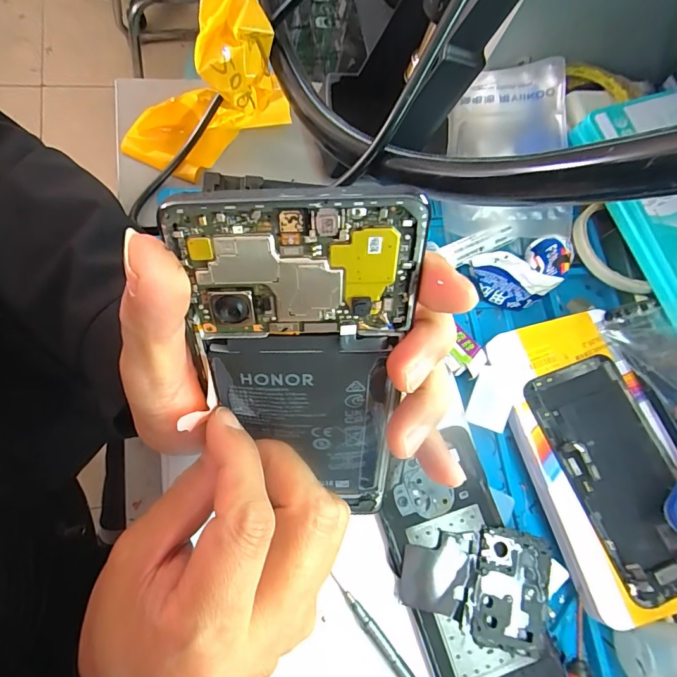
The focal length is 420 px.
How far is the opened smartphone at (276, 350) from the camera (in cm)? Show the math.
Edges: (353, 187), (353, 513)
Actual span across the line of sight ≈ 12.1 cm
Span in the image = 513 − 187 = 326 px
Depth = focal length × actual span ÷ span in the image = 420 × 12.1 ÷ 326 = 15.6 cm
